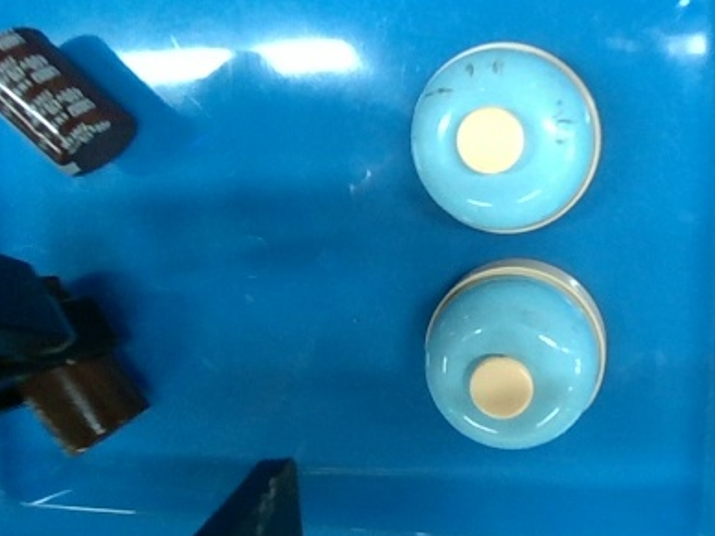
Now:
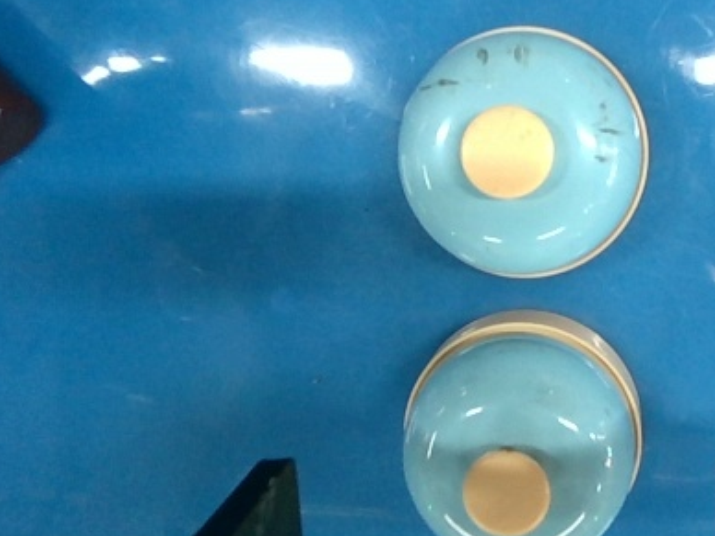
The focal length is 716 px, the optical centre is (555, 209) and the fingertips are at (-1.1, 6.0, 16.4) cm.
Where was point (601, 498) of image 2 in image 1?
[572, 396]
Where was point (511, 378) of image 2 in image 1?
[501, 306]
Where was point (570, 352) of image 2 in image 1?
[545, 286]
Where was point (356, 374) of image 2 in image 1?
[387, 313]
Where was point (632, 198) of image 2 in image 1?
[588, 168]
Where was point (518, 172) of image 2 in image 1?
[499, 154]
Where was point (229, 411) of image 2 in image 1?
[289, 347]
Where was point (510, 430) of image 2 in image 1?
[502, 343]
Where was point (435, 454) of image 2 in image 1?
[448, 365]
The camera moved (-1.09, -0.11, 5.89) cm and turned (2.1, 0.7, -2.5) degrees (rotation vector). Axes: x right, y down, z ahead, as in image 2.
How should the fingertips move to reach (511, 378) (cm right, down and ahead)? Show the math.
In image 1: (501, 306)
Lens distortion: small
With the camera's turn undone = (501, 306) rotated by (-2.1, -0.7, 2.5) degrees = (487, 330)
Shift in y = 330 - 378 = -48 px
Pixels from centre = 330 - 209 = 121 px
Depth = (focal length · move down - pixels from centre · move ahead) / shift = (716 · (-0.11) - 121 · 5.89) / (-48) = (-78.76 - 712.69) / (-48) = -791.45 / (-48) = 16.5 cm
Right of the camera = (x - centre x) · depth / focal length = (511 - 555) · 16.5 / 716 = -1.0 cm
Down from the camera = (y - centre y) · depth / focal length = (378 - 209) · 16.5 / 716 = 3.9 cm
Offset = (right, down, depth) - fingertips = (-1.0, 3.9, 16.5) - (-1.1, 6.0, 16.4) = (0.1, -2.1, 0.1) cm
Between the fingers? no
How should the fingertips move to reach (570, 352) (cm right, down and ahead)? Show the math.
In image 1: (545, 286)
Lens distortion: small
With the camera's turn undone = (545, 286) rotated by (-2.1, -0.7, 2.5) degrees = (532, 312)
Shift in y = 312 - 352 = -40 px
Pixels from centre = 312 - 209 = 103 px
Depth = (focal length · move down - pixels from centre · move ahead) / shift = (716 · (-0.11) - 103 · 5.89) / (-40) = (-78.76 - 606.67) / (-40) = -685.43 / (-40) = 17.1 cm
Right of the camera = (x - centre x) · depth / focal length = (570 - 555) · 17.1 / 716 = 0.4 cm
Down from the camera = (y - centre y) · depth / focal length = (352 - 209) · 17.1 / 716 = 3.4 cm
Offset = (right, down, depth) - fingertips = (0.4, 3.4, 17.1) - (-1.1, 6.0, 16.4) = (1.5, -2.6, 0.7) cm
Between the fingers? no
